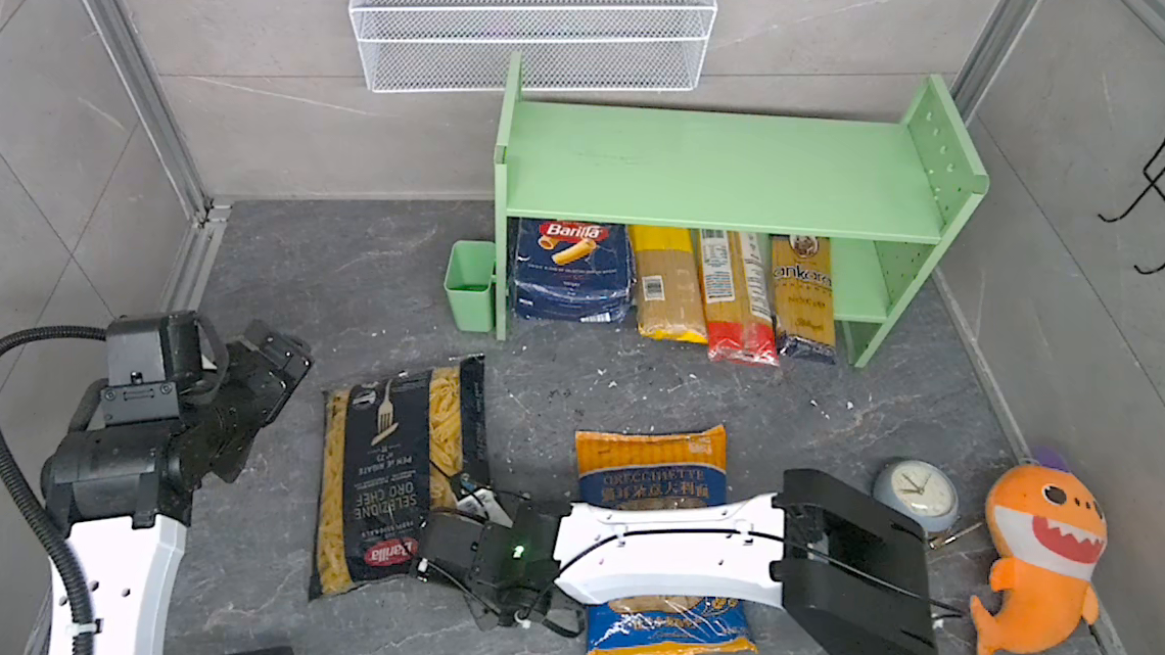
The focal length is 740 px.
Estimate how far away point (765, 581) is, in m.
0.47
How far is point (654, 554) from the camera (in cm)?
52.7
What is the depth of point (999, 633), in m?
0.78
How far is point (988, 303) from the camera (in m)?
1.10
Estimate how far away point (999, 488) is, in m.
0.84
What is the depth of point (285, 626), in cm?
81.9
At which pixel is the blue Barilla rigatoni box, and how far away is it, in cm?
(576, 270), 90.0 cm
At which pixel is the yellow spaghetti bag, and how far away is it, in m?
(666, 260), 0.955 m
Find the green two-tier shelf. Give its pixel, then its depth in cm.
(855, 182), 92.1 cm
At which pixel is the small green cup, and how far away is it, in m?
(469, 278), 1.090 m
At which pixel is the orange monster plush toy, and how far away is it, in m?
(1047, 523), 0.801 m
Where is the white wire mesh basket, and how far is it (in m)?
(585, 31), 0.900 m
